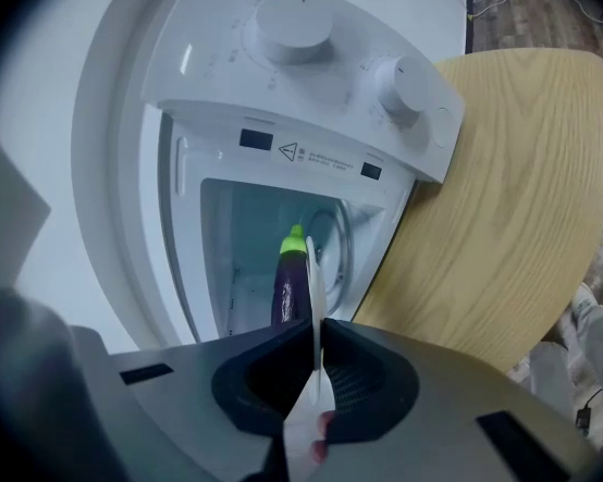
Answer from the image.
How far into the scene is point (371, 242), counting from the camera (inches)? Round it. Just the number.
8
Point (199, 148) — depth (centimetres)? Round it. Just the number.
10
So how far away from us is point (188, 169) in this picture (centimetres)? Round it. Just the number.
10
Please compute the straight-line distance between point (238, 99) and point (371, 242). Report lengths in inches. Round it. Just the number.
8
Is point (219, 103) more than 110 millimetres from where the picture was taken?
no
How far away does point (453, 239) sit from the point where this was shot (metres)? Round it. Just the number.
0.13
